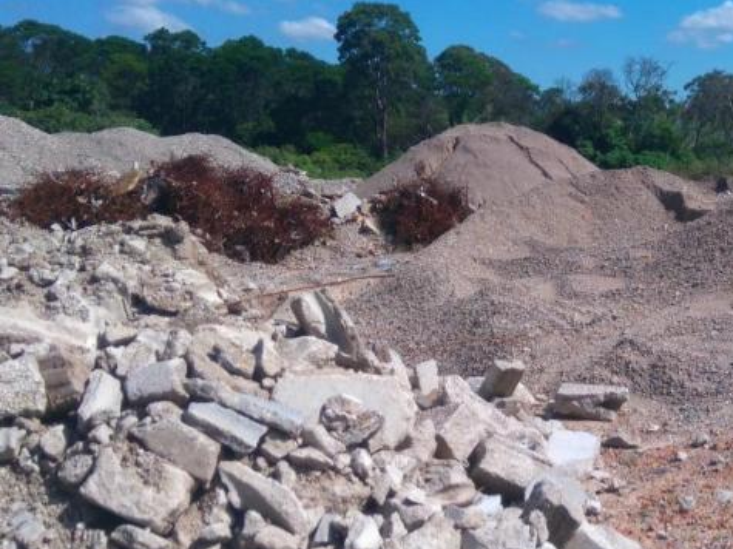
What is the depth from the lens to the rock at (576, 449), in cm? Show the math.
Edge pixels: (544, 447), (601, 447)
Real span parallel to the image plane ~ 30.0 cm
Span in pixels = 601 - 544 = 57 px
Focal length ~ 1100 px
Distance from the camera = focal length * real span / span in pixels = 1100 * 30.0 / 57 = 578.9 cm
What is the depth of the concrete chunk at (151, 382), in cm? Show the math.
Edge pixels: (123, 381), (184, 381)
Real span parallel to the image plane ~ 26.3 cm
Span in pixels = 184 - 123 = 61 px
Distance from the camera = focal length * real span / span in pixels = 1100 * 26.3 / 61 = 474.3 cm
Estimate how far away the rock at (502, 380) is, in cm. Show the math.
Edge pixels: (479, 393), (524, 365)
Real span parallel to the image plane ~ 33.5 cm
Span in pixels = sqrt((524 - 479)**2 + (393 - 365)**2) = 53 px
Distance from the camera = focal length * real span / span in pixels = 1100 * 33.5 / 53 = 695.3 cm
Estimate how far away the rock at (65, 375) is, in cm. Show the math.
Edge pixels: (54, 344), (54, 414)
Real span parallel to the image plane ~ 30.7 cm
Span in pixels = 414 - 344 = 70 px
Distance from the camera = focal length * real span / span in pixels = 1100 * 30.7 / 70 = 482.4 cm
